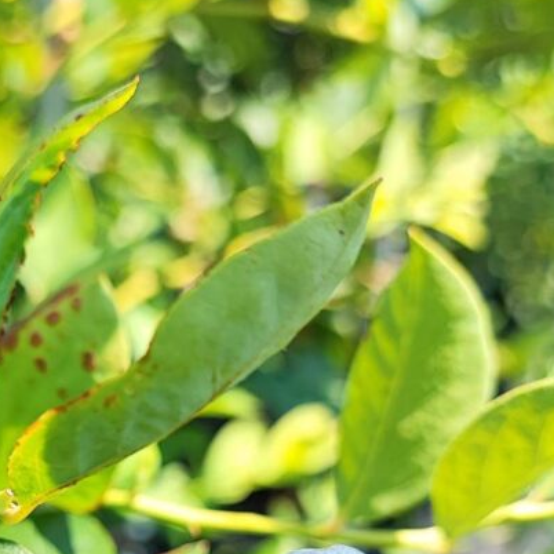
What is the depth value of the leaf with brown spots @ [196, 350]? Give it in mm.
~194 mm

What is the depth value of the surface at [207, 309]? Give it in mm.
~193 mm

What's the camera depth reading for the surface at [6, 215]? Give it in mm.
~215 mm

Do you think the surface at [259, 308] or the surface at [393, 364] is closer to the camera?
the surface at [259, 308]

